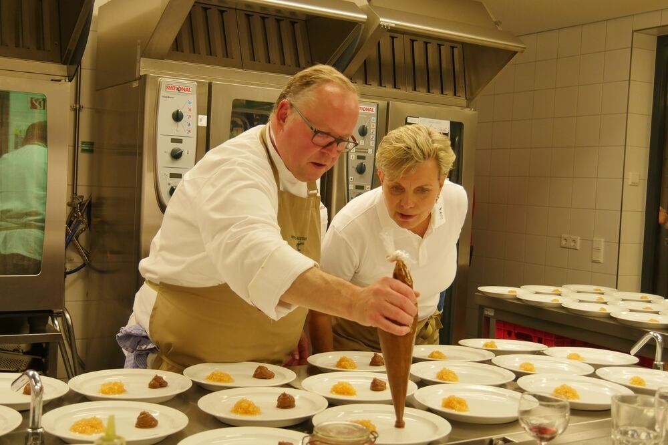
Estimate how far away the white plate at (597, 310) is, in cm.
327.0
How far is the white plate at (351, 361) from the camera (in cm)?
210.9
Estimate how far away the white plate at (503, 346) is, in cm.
250.6
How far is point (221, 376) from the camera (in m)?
1.775
